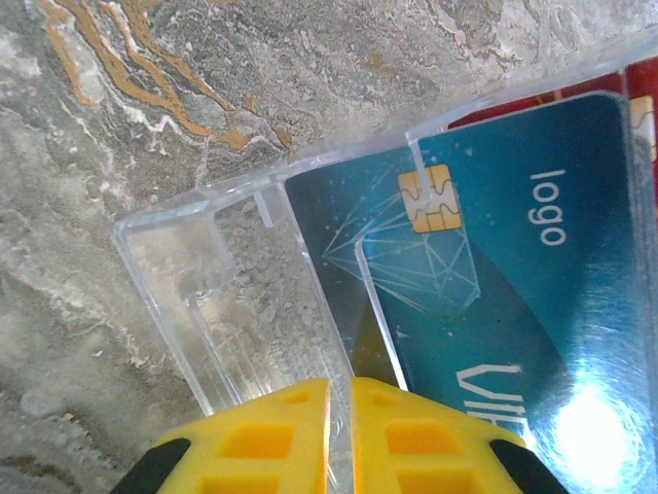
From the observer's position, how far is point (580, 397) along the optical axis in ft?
0.22

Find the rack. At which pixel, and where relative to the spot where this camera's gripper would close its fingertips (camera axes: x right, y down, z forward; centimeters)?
(207, 279), offset (-3.1, -2.8, 0.1)

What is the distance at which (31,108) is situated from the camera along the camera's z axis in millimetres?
71

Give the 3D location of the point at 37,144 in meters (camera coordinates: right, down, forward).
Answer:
(-0.053, -0.018, 0.072)

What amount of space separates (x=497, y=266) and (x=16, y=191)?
0.272 feet

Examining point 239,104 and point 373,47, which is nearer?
point 239,104

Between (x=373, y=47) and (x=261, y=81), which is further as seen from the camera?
(x=373, y=47)

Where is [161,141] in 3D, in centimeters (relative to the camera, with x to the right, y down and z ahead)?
(-3.7, -2.3, 8.7)

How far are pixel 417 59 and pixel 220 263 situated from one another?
0.11 meters

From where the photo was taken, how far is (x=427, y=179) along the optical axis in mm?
65

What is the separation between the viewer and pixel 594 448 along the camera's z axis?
0.07m

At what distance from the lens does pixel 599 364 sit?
0.205ft

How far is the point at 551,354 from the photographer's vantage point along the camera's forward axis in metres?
0.07

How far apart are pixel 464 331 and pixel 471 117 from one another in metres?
0.04

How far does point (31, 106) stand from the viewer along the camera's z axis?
0.07 m

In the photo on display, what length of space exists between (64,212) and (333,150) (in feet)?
0.24

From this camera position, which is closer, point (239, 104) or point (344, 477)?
point (239, 104)

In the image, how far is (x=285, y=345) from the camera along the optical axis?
10.9cm
